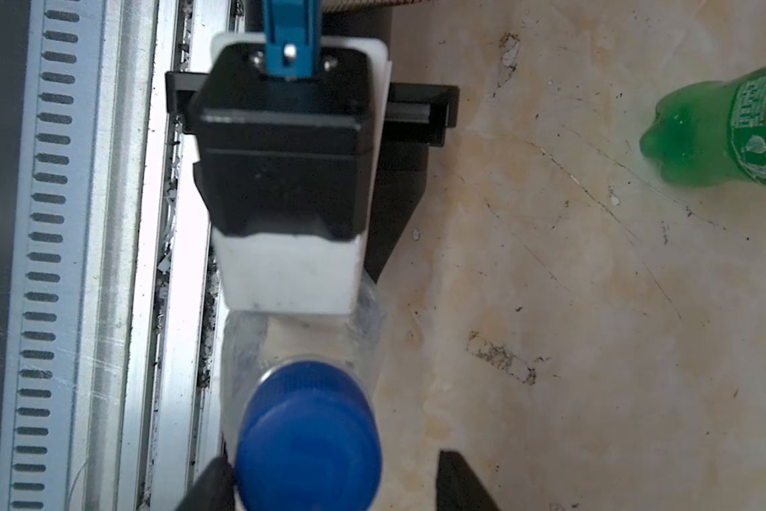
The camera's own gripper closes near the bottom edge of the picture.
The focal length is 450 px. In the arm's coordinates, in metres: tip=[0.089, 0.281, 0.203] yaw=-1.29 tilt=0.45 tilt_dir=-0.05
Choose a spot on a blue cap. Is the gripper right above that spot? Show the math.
Blue cap: at (307, 461)
Spot straight below the gripper: (340, 487)
Error right in the image ≈ -0.007 m
Error up in the image ≈ 0.007 m
Image right, in the arm's axes = (cos(yaw), sin(yaw)) = (cos(-1.29), sin(-1.29)) = (0.277, -0.961)
Image up, in the arm's axes = (-sin(yaw), cos(yaw)) = (0.961, 0.277)
Move = error right · image right + error up · image up = -0.007 · (0.277, -0.961) + 0.007 · (0.961, 0.277) = (0.005, 0.009) m
Goal = tip + move = (0.089, 0.281) + (0.005, 0.009) = (0.094, 0.290) m
Distance to move = √(0.005² + 0.009²) = 0.010 m
Lined up (within 0.02 m)? 0.010 < 0.02, so yes
